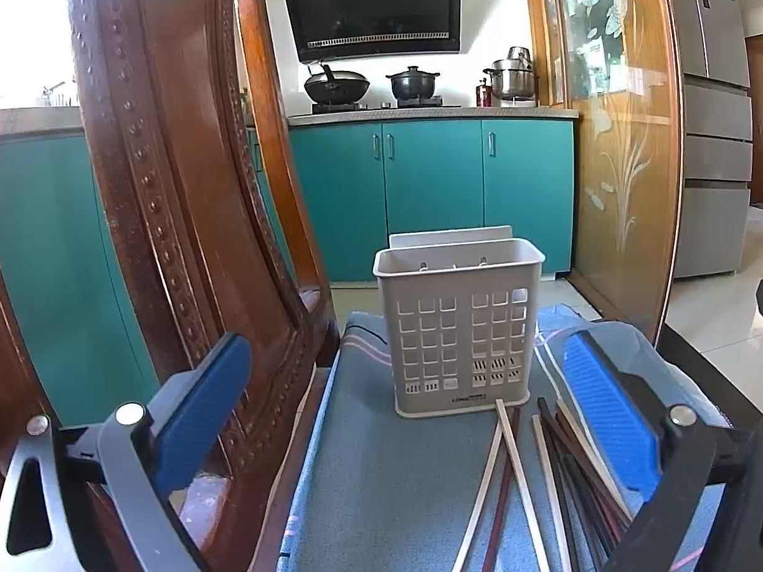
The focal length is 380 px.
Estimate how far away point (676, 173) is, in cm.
91.5
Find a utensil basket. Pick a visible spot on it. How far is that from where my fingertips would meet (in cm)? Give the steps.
Where the fingertips would meet: pixel (406, 330), depth: about 13.1 cm
Utensil basket: pixel (459, 330), depth: about 33.3 cm
Forward = object depth - fingertip depth = 33.3 - 13.1 = 20.2 cm
Right of the fingertips: about 4.7 cm
Down from the fingertips: about 5.5 cm
Distance = sqrt(forward^2 + right^2 + down^2) = sqrt(20.2^2 + 4.7^2 + 5.5^2) = 21.5 cm
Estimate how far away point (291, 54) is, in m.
1.97
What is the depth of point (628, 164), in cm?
122.1
